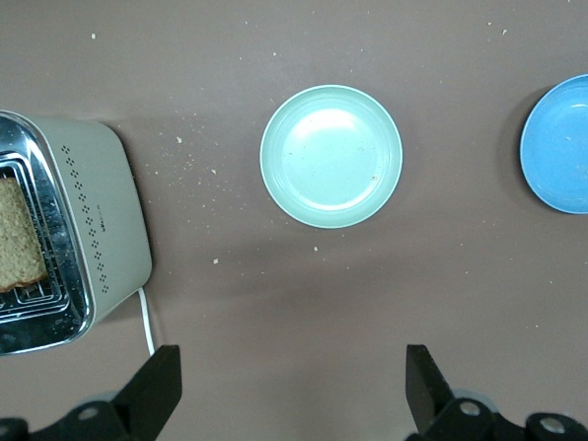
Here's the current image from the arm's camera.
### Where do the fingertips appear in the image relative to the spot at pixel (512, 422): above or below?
above

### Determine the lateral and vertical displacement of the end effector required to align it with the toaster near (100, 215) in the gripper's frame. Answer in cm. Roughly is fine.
left: 24, up: 3

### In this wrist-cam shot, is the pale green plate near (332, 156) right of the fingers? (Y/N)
Y

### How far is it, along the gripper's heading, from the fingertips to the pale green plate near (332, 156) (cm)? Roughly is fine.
40

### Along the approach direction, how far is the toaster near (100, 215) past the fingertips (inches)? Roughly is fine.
11

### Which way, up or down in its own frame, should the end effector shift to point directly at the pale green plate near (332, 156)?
up

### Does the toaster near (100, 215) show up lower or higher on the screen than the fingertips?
higher

